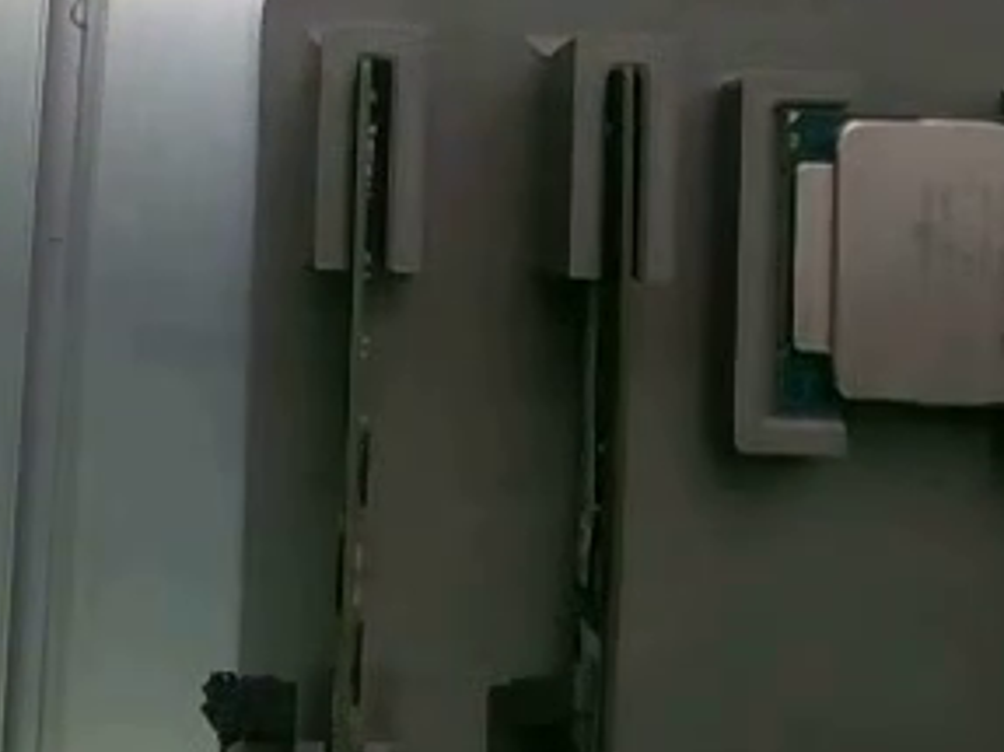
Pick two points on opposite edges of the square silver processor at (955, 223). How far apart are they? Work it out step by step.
Physical span ≈ 4.3 cm
Edges: (955, 120), (955, 403)
Span in the image = 403 − 120 = 283 px
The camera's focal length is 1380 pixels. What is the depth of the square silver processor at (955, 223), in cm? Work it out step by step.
Distance = focal length × physical span / span in the image = 1380 × 4.3 / 283 = 21.0 cm
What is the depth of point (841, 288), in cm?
20.6
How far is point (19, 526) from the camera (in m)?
0.22
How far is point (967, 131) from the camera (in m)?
0.21
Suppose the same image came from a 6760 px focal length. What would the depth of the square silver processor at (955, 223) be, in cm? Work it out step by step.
Distance = focal length × physical span / span in the image = 6760 × 4.3 / 283 = 102.7 cm
